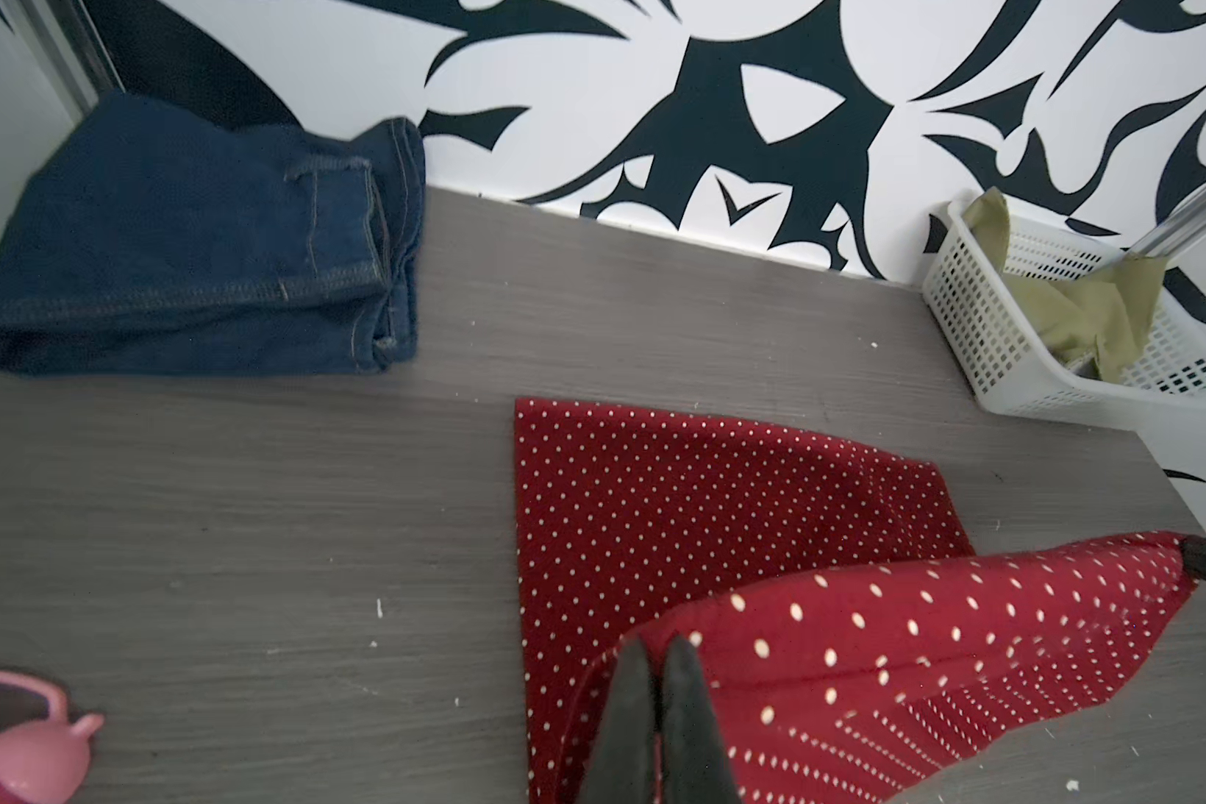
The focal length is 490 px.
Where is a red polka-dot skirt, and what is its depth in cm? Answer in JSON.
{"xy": [779, 543], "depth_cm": 38.1}
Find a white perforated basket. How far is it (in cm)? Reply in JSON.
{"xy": [1182, 375], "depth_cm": 62.6}
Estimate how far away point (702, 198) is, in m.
0.57
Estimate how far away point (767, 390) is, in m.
0.48
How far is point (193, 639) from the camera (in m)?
0.26
